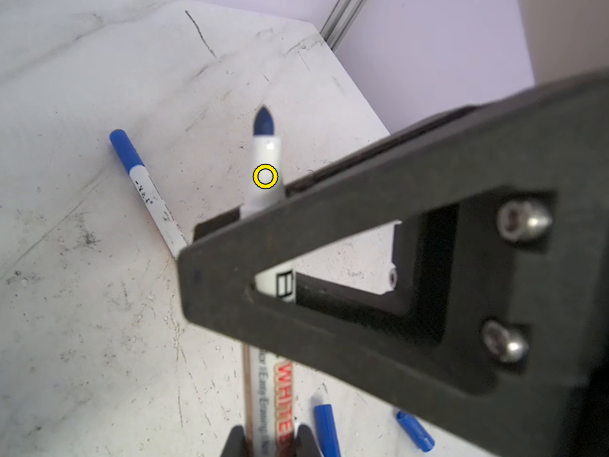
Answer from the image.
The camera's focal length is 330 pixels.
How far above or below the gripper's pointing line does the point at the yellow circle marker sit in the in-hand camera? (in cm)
That's 7.1 centimeters up, gripper frame.
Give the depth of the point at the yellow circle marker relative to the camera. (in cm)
It's 7.1 centimeters away.
